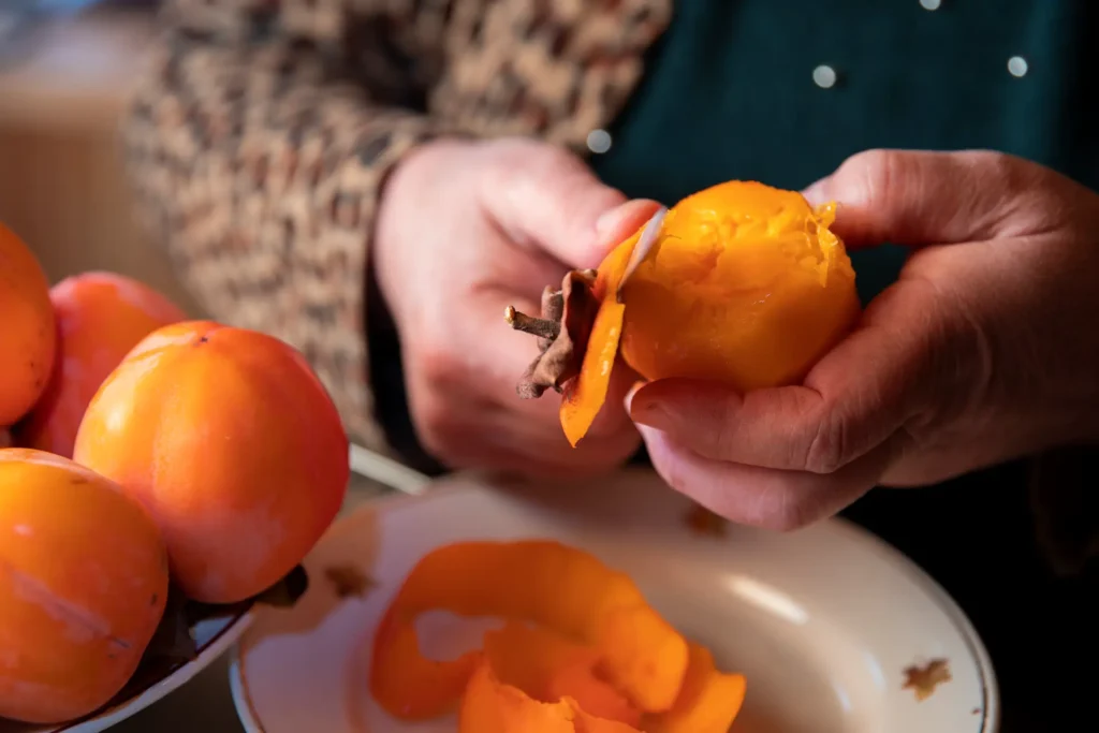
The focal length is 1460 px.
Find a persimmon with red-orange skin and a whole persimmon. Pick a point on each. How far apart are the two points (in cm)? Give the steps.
Persimmon with red-orange skin: at (221, 453), depth ≈ 39.3 cm
Whole persimmon: at (699, 299), depth ≈ 38.8 cm
Difference across the image ≈ 13.4 cm
Depth difference = 39.3 − 38.8 = 0.5 cm
Straight-line distance = √(difference across the image² + depth difference²) = √(13.4² + 0.5²) = 13.4 cm
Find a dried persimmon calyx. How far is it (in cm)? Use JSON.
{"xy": [557, 333], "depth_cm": 36.2}
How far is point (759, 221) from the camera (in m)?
0.40
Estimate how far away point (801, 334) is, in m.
0.40
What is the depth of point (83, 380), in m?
0.43
